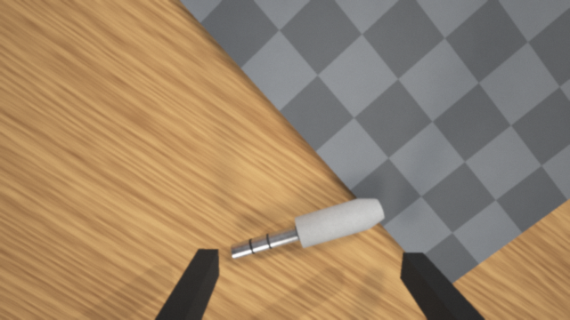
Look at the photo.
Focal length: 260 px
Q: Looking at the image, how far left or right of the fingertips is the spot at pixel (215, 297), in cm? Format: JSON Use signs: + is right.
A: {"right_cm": -4.3}
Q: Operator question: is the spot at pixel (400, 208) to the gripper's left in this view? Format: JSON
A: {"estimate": false}
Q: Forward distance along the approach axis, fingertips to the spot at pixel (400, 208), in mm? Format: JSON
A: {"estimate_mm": 17}
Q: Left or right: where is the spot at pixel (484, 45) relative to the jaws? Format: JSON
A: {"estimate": "right"}
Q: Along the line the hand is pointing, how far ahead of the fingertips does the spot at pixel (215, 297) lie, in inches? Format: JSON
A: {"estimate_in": 0.7}
